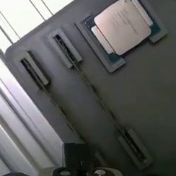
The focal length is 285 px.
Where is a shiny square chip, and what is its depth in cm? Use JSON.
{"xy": [123, 28], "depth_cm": 25.3}
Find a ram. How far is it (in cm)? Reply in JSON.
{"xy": [98, 101], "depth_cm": 27.0}
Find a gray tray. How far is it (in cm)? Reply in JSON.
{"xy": [163, 89], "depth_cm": 26.7}
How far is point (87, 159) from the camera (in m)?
0.132
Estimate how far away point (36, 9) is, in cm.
27.7
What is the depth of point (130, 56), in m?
0.268
